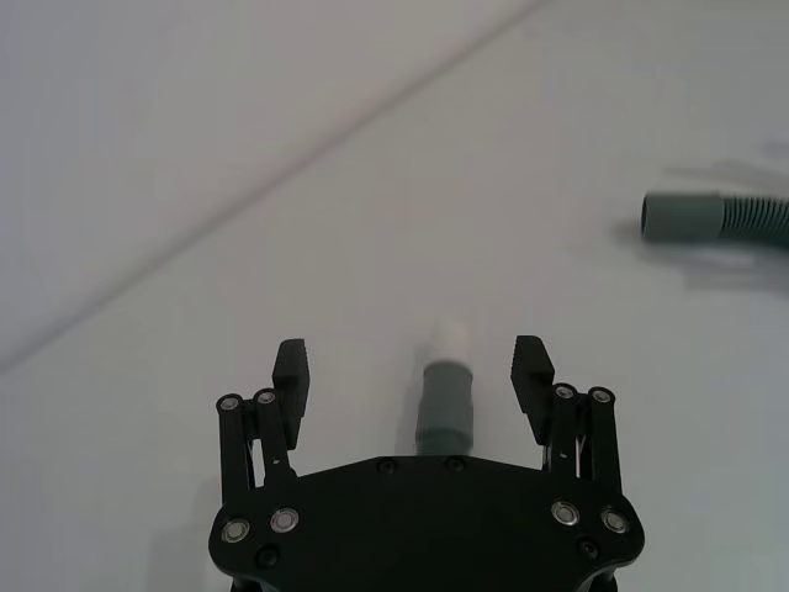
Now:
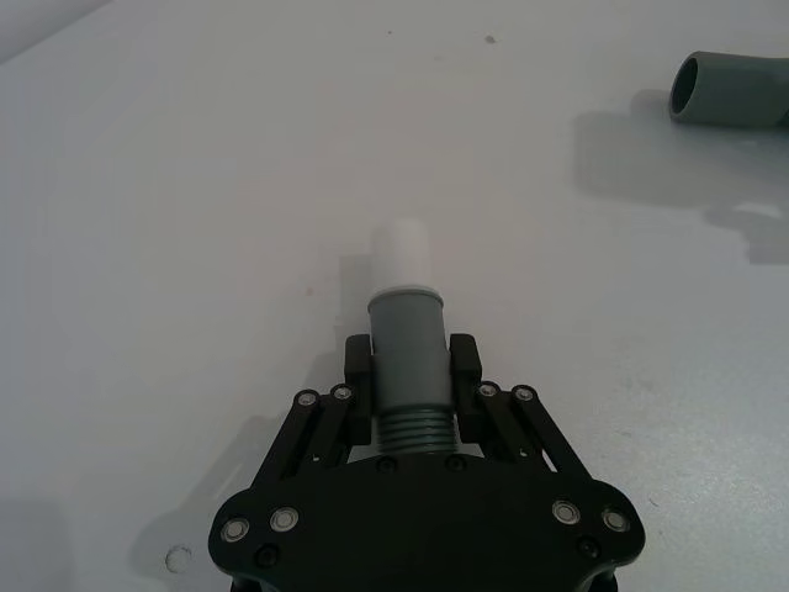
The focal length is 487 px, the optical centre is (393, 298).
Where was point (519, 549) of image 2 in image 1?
on the gripper
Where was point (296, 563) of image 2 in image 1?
on the gripper
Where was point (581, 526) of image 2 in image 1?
on the gripper
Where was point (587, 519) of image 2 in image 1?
on the gripper
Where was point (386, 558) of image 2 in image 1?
on the gripper
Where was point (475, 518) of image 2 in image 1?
on the gripper
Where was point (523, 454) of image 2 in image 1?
on the gripper
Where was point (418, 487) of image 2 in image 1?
on the gripper
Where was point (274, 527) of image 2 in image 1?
on the gripper
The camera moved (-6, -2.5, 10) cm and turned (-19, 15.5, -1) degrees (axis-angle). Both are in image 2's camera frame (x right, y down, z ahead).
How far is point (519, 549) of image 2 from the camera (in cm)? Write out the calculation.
In image 1: it moves with the camera, so can't triangulate
Depth by eye ≈ 9.1 cm
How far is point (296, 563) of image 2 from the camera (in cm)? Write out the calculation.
In image 1: it moves with the camera, so can't triangulate
Depth by eye ≈ 9.0 cm
